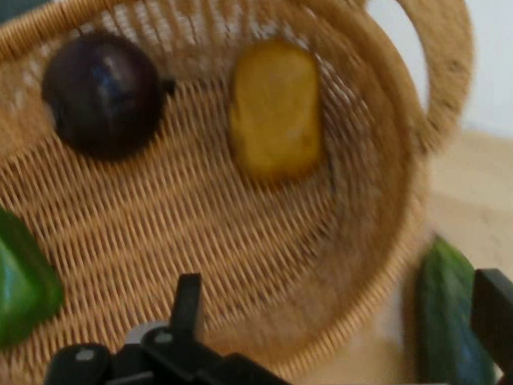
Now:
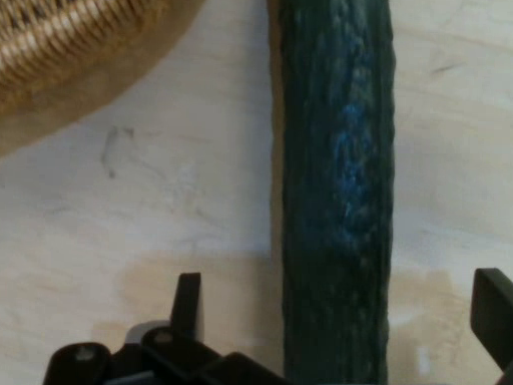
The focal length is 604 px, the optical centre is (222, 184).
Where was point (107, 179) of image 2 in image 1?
out of view
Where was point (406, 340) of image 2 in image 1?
out of view
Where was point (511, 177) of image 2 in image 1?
out of view
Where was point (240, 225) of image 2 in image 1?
out of view
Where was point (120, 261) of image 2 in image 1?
out of view
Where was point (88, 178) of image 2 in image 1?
out of view
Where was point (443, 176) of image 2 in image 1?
out of view
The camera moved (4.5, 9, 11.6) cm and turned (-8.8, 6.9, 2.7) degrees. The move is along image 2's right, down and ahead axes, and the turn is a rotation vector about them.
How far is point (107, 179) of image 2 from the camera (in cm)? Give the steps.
Same point in image 1: out of view, so can't triangulate
Depth ≈ 24.6 cm
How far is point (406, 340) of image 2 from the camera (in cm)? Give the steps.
Same point in image 1: out of view, so can't triangulate
Depth ≈ 21.9 cm
